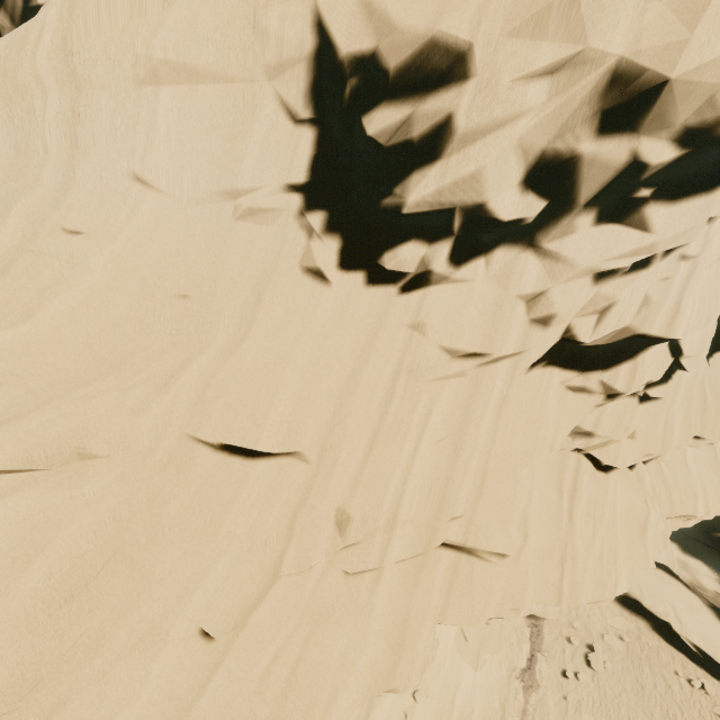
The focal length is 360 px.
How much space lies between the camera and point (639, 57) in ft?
17.0

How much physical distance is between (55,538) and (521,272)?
8739mm

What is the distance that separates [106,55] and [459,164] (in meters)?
6.22

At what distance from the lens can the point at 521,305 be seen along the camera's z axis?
739cm

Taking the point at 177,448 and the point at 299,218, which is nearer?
the point at 177,448

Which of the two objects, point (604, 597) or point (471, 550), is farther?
point (604, 597)

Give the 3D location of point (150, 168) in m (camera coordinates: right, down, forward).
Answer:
(-3.90, -3.56, 6.68)

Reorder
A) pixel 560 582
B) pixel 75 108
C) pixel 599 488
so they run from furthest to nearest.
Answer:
pixel 599 488 > pixel 560 582 > pixel 75 108

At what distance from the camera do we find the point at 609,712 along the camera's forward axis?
59.5 feet

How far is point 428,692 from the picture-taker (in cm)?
1875

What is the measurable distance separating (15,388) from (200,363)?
261 cm

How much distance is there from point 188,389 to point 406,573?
5843 millimetres

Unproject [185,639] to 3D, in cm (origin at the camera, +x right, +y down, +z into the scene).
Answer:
(-265, 423, 545)

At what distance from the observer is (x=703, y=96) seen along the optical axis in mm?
5402

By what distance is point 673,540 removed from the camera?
980 inches

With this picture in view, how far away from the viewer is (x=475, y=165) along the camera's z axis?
592cm

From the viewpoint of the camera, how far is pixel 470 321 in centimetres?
734

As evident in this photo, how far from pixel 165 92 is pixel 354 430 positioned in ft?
23.2

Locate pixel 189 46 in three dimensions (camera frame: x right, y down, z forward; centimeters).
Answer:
(-298, -547, 629)

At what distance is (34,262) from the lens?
20.0ft

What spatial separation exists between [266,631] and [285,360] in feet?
15.0

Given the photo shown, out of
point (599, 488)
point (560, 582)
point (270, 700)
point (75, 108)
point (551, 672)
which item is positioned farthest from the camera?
point (551, 672)

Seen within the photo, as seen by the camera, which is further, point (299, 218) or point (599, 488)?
point (599, 488)
